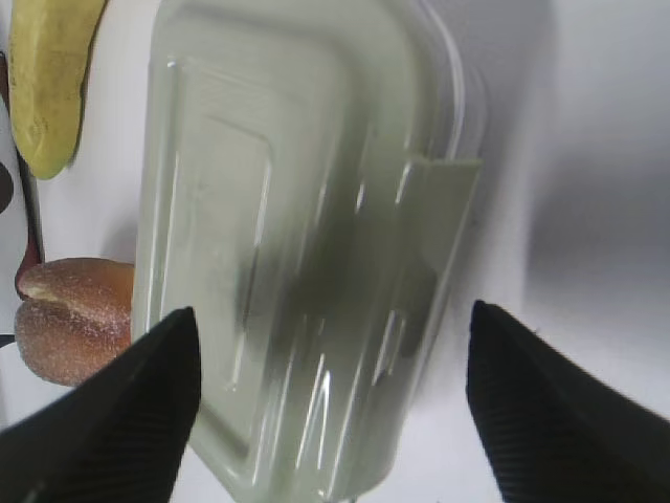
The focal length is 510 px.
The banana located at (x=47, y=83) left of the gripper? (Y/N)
Y

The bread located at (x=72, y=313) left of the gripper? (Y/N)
Y

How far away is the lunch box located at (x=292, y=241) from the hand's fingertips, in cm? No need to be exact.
around 3 cm

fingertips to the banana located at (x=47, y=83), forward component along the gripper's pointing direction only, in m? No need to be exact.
around 0.20 m

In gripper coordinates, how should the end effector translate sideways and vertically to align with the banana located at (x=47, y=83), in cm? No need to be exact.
left by 16 cm, then up by 3 cm

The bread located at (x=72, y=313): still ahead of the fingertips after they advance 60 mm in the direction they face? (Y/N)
Y

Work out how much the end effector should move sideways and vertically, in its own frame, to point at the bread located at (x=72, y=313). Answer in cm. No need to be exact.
left by 12 cm, then down by 6 cm

